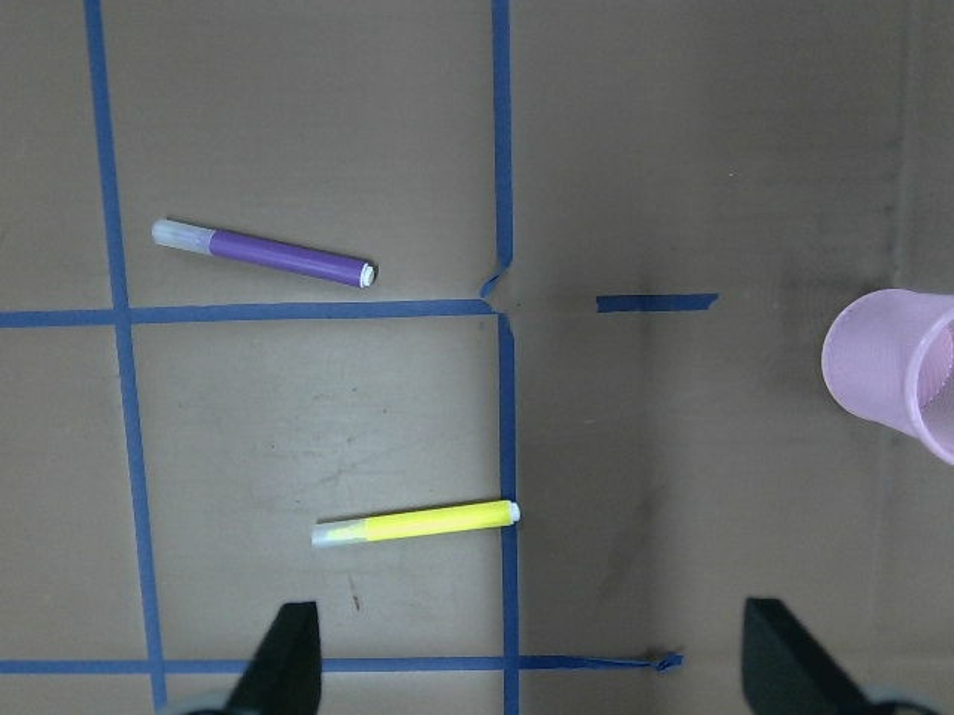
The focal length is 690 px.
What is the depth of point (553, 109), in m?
0.410
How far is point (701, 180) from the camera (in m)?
0.414
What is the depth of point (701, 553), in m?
0.448
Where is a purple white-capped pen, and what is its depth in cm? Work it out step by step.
Pixel: (213, 242)
Opposite edges: (152, 228), (375, 276)
Apparent size = √((375 − 152)² + (276 − 228)²) = 228 px
True size ≈ 13.9 cm
Distance = focal length × true size ÷ apparent size = 690 × 13.9 ÷ 228 = 42.1 cm
